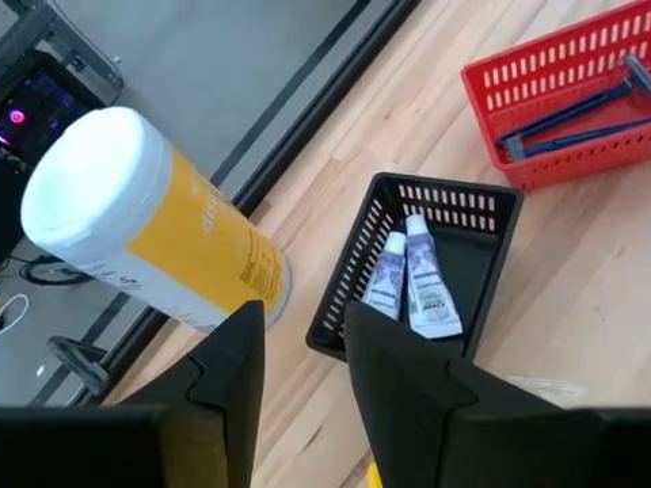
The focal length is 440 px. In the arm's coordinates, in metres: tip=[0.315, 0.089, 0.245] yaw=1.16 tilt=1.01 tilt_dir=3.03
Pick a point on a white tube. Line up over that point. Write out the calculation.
White tube: pixel (433, 316)
Going straight down, the gripper lands at: (438, 461)
Offset right in the image ≈ 0.019 m
Offset up in the image ≈ 0.098 m
Image right, in the arm's axes = (cos(yaw), sin(yaw)) = (cos(1.16), sin(1.16)) = (0.399, 0.917)
Image up, in the arm's axes = (-sin(yaw), cos(yaw)) = (-0.917, 0.399)
Move = offset right × image right + offset up × image up = 0.019 × (0.399, 0.917) + 0.098 × (-0.917, 0.399) = (-0.082, 0.057) m
New position = tip + move = (0.315, 0.089) + (-0.082, 0.057) = (0.233, 0.146) m
Length of the move = √((-0.082)² + 0.057²) = 0.100 m
Already lined up (within 0.02 m)? 0.100 ≥ 0.02, so no
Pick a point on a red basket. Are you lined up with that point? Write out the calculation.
Red basket: pixel (554, 69)
Going straight down, the gripper lands at: (438, 461)
Offset right in the image ≈ 0.158 m
Offset up in the image ≈ 0.279 m
Image right, in the arm's axes = (cos(yaw), sin(yaw)) = (cos(1.16), sin(1.16)) = (0.399, 0.917)
Image up, in the arm's axes = (-sin(yaw), cos(yaw)) = (-0.917, 0.399)
Move = offset right × image right + offset up × image up = 0.158 × (0.399, 0.917) + 0.279 × (-0.917, 0.399) = (-0.193, 0.256) m
New position = tip + move = (0.315, 0.089) + (-0.193, 0.256) = (0.122, 0.345) m
Length of the move = √((-0.193)² + 0.256²) = 0.321 m
Lined up (within 0.02 m)? 0.321 ≥ 0.02, so no
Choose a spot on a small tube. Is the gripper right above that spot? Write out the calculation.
Small tube: pixel (385, 278)
Going straight down, the gripper lands at: (438, 461)
Offset right in the image ≈ -0.010 m
Offset up in the image ≈ 0.131 m
Image right, in the arm's axes = (cos(yaw), sin(yaw)) = (cos(1.16), sin(1.16)) = (0.399, 0.917)
Image up, in the arm's axes = (-sin(yaw), cos(yaw)) = (-0.917, 0.399)
Move = offset right × image right + offset up × image up = -0.010 × (0.399, 0.917) + 0.131 × (-0.917, 0.399) = (-0.124, 0.043) m
New position = tip + move = (0.315, 0.089) + (-0.124, 0.043) = (0.191, 0.132) m
Length of the move = √((-0.124)² + 0.043²) = 0.131 m
Lined up (within 0.02 m)? 0.131 ≥ 0.02, so no
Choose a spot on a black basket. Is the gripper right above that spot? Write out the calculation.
Black basket: pixel (469, 210)
Going straight down, the gripper lands at: (438, 461)
Offset right in the image ≈ 0.064 m
Offset up in the image ≈ 0.169 m
Image right, in the arm's axes = (cos(yaw), sin(yaw)) = (cos(1.16), sin(1.16)) = (0.399, 0.917)
Image up, in the arm's axes = (-sin(yaw), cos(yaw)) = (-0.917, 0.399)
Move = offset right × image right + offset up × image up = 0.064 × (0.399, 0.917) + 0.169 × (-0.917, 0.399) = (-0.129, 0.126) m
New position = tip + move = (0.315, 0.089) + (-0.129, 0.126) = (0.186, 0.215) m
Length of the move = √((-0.129)² + 0.126²) = 0.180 m
Lined up (within 0.02 m)? 0.180 ≥ 0.02, so no
